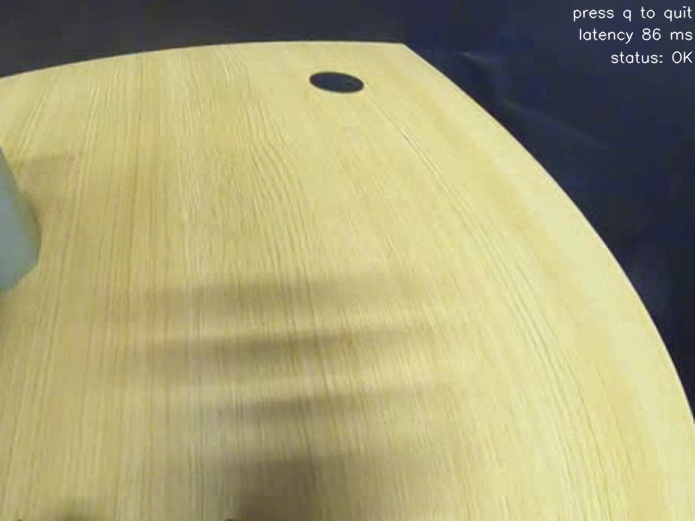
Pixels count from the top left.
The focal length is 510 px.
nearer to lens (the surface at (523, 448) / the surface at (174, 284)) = surface at (523, 448)
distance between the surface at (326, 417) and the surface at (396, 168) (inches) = 9.0
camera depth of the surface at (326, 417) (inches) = 8.7
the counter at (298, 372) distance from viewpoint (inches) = 9.3
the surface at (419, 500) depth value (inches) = 7.9
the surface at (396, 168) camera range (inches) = 14.9
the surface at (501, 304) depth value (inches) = 11.6
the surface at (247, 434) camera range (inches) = 8.1
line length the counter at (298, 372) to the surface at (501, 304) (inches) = 5.4
